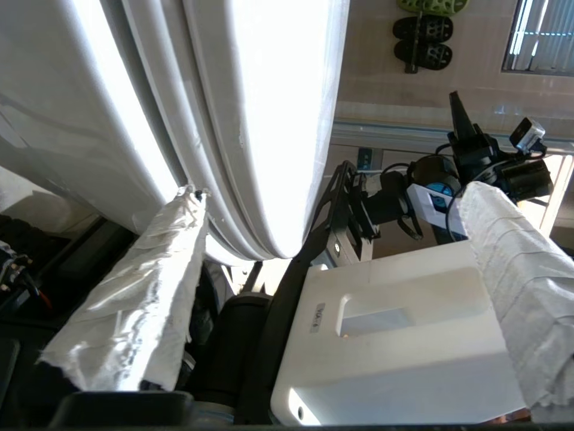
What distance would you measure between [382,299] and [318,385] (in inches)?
4.64

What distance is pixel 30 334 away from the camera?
0.331 m

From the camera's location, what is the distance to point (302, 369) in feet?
1.210

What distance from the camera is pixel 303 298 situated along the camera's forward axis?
1.499ft

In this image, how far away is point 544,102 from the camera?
159.1 cm

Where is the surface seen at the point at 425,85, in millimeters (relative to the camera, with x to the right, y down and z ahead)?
(613, -571, 1701)

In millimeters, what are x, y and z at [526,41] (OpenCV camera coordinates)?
(984, -713, 1561)

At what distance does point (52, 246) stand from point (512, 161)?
0.652 m

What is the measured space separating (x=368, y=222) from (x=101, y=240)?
44.3 centimetres

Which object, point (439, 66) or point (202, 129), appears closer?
point (202, 129)

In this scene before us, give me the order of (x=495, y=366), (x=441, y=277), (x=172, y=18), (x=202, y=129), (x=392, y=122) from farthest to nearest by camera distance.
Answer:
(x=392, y=122) → (x=441, y=277) → (x=495, y=366) → (x=202, y=129) → (x=172, y=18)

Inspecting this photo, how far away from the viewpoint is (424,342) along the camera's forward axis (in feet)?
1.083

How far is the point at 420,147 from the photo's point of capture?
4.366 ft

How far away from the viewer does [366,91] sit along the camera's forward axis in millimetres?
1775

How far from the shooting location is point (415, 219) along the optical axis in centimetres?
66.7

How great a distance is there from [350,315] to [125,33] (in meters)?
0.379

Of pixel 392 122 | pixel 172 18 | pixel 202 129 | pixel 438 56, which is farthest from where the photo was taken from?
pixel 438 56

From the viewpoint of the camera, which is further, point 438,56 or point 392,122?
point 438,56

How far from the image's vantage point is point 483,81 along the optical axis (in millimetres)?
1640

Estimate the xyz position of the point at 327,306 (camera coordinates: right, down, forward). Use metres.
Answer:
(0.045, 0.100, 0.427)

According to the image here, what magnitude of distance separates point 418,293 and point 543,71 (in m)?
1.656

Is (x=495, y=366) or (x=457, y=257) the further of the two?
(x=457, y=257)
